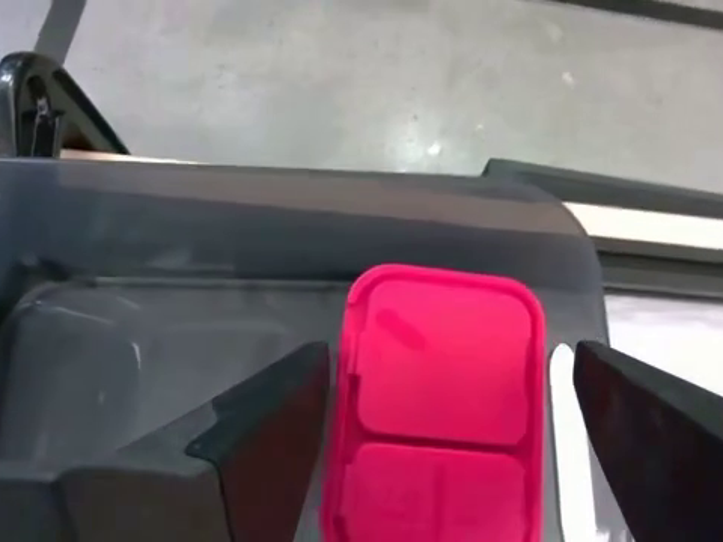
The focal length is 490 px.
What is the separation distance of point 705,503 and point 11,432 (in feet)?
0.661

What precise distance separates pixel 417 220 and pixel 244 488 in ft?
0.439

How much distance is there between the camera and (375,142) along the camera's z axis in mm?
1128

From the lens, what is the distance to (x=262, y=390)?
8.0 centimetres

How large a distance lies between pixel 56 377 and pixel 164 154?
1028mm

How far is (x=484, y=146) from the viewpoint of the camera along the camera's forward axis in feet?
3.685

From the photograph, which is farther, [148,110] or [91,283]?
[148,110]

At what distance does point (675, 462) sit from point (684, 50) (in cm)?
152.7

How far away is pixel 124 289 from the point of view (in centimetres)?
19.0

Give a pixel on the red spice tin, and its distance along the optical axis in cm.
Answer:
(437, 399), 9.9 cm

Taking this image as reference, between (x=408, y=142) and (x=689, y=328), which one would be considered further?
(x=408, y=142)

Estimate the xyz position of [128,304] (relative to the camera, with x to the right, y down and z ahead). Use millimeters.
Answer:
(-85, 13, 189)

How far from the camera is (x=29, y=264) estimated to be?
180mm

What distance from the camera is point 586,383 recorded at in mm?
95

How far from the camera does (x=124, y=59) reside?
1.179 m

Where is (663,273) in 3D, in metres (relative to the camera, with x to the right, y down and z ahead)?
(0.126, 0.001, 0.192)

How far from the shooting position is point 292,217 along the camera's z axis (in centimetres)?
18.1

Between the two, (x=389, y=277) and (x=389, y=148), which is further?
(x=389, y=148)
